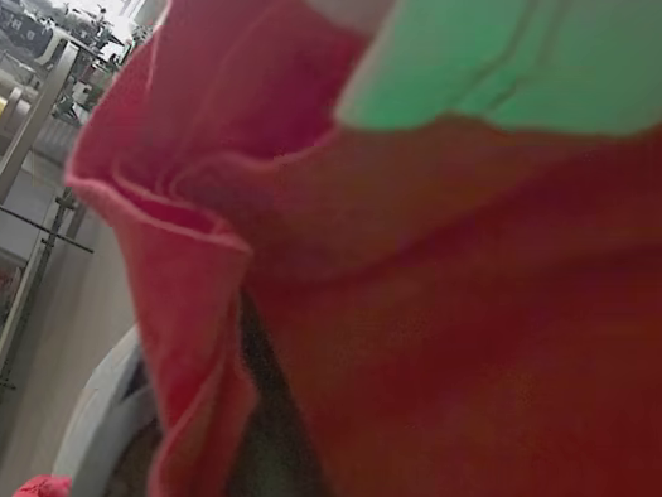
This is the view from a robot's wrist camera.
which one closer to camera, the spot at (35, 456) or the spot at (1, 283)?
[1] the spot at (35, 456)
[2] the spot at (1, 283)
1
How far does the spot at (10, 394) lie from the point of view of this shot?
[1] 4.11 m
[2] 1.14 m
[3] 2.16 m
3
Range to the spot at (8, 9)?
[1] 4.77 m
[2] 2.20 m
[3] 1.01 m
2
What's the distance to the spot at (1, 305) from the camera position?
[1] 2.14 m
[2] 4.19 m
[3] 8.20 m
1
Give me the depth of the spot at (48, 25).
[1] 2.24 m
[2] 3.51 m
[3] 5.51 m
1
